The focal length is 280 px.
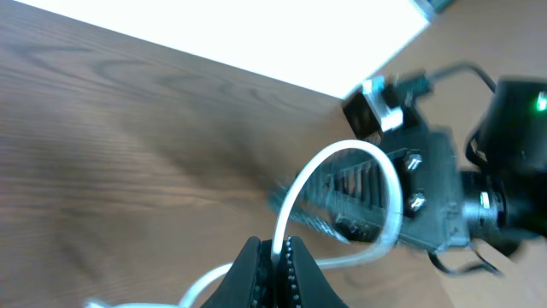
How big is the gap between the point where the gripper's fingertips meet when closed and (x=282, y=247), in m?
0.005

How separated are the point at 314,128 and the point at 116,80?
502mm

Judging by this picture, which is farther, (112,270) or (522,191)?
(112,270)

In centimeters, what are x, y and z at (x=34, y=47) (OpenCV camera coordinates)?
(-34.3, -15.2, 39.1)

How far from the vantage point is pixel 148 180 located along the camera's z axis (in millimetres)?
397

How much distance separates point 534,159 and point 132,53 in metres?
0.57

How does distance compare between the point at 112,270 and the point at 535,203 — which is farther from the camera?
the point at 112,270

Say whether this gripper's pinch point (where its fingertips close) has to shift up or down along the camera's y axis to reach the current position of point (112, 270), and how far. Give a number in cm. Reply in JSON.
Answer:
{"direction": "down", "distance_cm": 9.9}

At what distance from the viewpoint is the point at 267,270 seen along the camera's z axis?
8.1cm

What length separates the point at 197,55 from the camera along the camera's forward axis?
617 millimetres

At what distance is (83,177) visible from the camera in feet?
1.13

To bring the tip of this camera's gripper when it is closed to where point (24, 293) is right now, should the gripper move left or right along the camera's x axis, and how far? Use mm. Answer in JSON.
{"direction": "left", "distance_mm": 237}

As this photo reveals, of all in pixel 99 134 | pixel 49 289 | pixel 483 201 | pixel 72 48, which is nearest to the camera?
pixel 483 201

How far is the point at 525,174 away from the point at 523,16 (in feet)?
2.37

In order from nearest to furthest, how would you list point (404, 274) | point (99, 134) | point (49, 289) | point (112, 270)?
point (49, 289)
point (112, 270)
point (99, 134)
point (404, 274)

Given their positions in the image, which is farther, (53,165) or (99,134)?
(99,134)

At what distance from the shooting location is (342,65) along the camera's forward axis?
0.85 metres

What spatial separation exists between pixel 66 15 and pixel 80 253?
0.39 m

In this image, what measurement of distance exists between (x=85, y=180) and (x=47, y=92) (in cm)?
13.8

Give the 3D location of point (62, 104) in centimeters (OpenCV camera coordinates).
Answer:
(-29.0, -6.8, 37.5)

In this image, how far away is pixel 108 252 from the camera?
32.0 cm

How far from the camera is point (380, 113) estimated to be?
214 millimetres

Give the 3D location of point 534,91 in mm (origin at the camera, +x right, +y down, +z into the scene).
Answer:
(174, -42, 185)

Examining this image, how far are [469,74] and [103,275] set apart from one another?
91.1 centimetres

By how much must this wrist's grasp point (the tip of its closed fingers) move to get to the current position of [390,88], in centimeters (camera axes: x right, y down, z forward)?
(8.9, -8.4, 11.8)

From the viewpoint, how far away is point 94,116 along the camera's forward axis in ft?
1.29

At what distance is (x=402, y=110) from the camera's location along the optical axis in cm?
20.6
